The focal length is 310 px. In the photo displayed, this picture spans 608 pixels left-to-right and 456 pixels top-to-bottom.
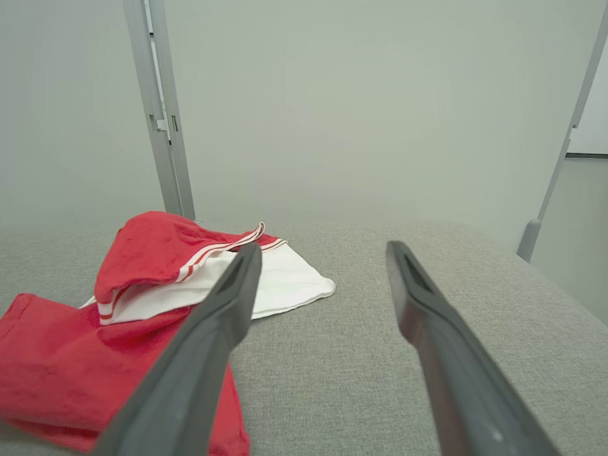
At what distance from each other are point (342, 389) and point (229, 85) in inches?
26.31

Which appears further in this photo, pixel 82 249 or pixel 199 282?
pixel 82 249

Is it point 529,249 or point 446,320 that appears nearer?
point 446,320

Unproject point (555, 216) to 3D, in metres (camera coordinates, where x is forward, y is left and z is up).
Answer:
(1.854, -1.543, 0.071)

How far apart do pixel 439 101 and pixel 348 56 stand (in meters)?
0.24

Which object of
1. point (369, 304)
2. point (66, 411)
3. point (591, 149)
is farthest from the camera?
point (591, 149)

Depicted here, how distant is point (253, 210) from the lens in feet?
2.73

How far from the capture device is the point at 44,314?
0.954ft

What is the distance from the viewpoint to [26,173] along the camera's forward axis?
76.8 centimetres

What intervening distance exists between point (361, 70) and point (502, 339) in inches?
24.31

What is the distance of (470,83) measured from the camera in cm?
71.4

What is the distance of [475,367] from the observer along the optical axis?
0.07 meters

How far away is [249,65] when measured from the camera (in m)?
0.69

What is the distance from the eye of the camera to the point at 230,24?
2.131 feet

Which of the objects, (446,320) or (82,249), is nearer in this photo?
(446,320)

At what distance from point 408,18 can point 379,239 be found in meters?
0.51

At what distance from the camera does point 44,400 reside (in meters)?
0.18

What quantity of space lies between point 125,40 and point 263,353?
722mm

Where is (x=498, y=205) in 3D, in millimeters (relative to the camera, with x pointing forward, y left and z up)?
(853, -542, 62)

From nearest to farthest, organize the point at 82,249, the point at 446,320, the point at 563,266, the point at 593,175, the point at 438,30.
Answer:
the point at 446,320 < the point at 82,249 < the point at 438,30 < the point at 563,266 < the point at 593,175

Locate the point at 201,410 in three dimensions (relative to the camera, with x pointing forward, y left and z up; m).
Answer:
(0.062, 0.020, -0.037)

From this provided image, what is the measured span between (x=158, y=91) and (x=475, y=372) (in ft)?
2.65

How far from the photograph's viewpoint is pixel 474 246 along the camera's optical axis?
464 mm
